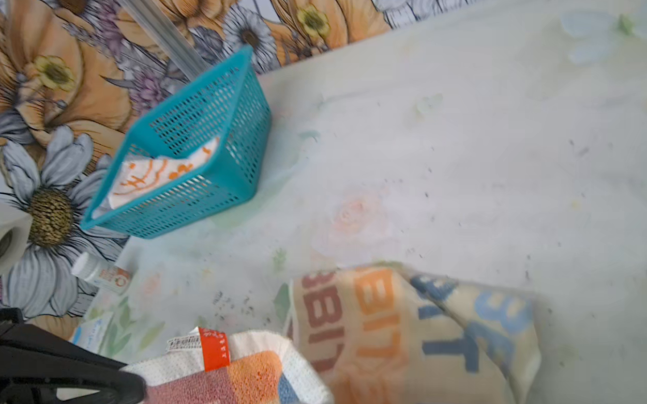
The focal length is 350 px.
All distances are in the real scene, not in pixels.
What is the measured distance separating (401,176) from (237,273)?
0.808 feet

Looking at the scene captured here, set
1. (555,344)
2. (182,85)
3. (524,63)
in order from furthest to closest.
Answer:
1. (182,85)
2. (524,63)
3. (555,344)

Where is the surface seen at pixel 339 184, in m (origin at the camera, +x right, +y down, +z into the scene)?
(0.019, -0.018, 0.455)

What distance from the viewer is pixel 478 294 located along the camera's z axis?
0.883 ft

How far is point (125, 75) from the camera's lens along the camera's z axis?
0.771 metres

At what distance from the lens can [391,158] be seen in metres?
0.428

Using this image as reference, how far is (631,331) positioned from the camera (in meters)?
0.223

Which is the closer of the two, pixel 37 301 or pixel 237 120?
pixel 237 120

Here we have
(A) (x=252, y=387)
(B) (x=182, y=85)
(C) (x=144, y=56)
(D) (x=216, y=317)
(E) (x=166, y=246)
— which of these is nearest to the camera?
(A) (x=252, y=387)

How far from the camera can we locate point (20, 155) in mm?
628

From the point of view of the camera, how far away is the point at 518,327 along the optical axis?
24.0cm

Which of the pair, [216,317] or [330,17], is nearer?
[216,317]

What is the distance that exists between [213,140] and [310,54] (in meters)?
0.267

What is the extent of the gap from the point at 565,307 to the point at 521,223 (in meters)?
0.075

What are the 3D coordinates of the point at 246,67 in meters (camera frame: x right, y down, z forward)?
(-0.118, -0.187, 0.550)

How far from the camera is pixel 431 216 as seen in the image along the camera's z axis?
0.353 metres

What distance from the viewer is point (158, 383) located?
0.196 metres

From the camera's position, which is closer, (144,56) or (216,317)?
(216,317)

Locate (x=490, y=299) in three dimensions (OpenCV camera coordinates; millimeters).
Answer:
(127, 71, 262)

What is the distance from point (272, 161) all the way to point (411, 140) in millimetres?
238

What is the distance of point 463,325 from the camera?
0.859ft

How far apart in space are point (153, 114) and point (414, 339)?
663 millimetres

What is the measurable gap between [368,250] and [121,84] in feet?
2.239
